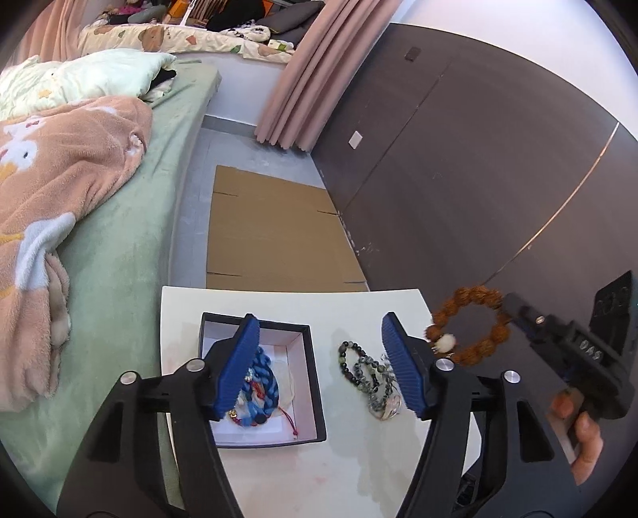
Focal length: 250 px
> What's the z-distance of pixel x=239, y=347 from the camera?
~3.5 inches
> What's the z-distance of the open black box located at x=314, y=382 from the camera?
~8.2 inches
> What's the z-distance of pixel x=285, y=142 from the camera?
~59.3 inches
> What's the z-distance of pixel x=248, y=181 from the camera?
~47.7 inches
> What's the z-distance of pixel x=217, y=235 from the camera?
~35.7 inches
